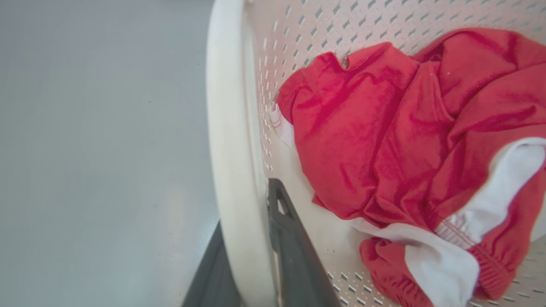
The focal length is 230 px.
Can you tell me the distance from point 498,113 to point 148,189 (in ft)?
1.229

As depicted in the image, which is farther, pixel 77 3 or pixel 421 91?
pixel 77 3

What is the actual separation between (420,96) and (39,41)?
61.9 centimetres

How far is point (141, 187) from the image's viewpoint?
1.018 ft

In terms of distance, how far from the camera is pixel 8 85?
1.259ft

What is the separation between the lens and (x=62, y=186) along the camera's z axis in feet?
1.139

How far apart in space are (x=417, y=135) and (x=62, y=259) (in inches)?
19.79

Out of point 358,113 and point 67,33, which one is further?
point 67,33

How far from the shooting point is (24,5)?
0.409 metres

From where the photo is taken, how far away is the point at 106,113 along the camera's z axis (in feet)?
1.269

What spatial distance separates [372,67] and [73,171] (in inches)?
17.82

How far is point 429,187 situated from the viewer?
187mm

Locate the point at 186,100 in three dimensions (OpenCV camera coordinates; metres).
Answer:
(-0.151, -0.092, 0.399)

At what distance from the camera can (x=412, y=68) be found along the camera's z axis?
207 mm

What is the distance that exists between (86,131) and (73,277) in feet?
0.779

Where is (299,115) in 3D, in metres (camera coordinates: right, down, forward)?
(0.022, -0.032, 0.202)

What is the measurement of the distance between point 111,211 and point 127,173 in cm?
6.4

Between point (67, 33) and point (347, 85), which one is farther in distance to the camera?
point (67, 33)

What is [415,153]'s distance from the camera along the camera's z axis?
0.194 m

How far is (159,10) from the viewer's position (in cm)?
43.3

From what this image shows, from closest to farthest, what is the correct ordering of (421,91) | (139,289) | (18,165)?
1. (421,91)
2. (139,289)
3. (18,165)

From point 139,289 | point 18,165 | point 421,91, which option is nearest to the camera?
point 421,91

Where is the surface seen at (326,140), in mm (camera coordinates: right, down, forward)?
(45, -11, 198)
